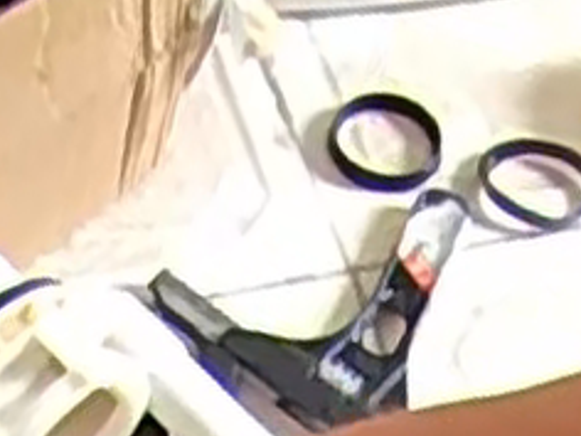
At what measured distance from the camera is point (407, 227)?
795 millimetres

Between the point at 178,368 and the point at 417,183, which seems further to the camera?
the point at 417,183

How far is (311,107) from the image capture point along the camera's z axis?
0.852 m

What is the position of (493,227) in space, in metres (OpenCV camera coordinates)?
(0.094, 0.004, 0.813)

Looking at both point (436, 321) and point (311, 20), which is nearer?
point (436, 321)

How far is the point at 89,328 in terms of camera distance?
2.225 feet

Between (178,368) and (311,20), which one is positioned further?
(311,20)

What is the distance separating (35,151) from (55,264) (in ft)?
0.277

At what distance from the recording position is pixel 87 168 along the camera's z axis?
2.415ft

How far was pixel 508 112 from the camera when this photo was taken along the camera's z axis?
901mm

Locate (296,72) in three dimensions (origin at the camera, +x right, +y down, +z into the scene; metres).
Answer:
(0.003, -0.073, 0.859)

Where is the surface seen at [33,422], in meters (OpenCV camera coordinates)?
(-0.098, 0.078, 0.651)

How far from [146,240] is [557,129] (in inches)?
9.60

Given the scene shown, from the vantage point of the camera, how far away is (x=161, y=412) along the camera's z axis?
70.4 cm

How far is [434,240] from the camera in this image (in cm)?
79.3

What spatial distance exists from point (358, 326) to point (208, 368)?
82 millimetres

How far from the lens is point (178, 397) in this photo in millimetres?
700

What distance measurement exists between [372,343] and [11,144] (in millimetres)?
195

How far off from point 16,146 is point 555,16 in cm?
37.4

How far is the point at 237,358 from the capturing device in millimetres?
739

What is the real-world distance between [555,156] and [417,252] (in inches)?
3.71
